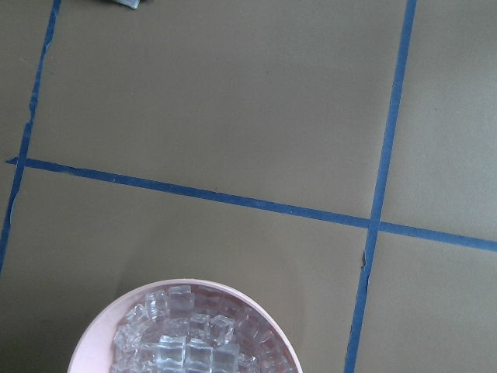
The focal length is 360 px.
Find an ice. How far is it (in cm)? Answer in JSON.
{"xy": [225, 357], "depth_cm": 33.1}
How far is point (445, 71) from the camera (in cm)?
38.3
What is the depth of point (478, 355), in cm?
36.5
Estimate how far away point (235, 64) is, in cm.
40.3
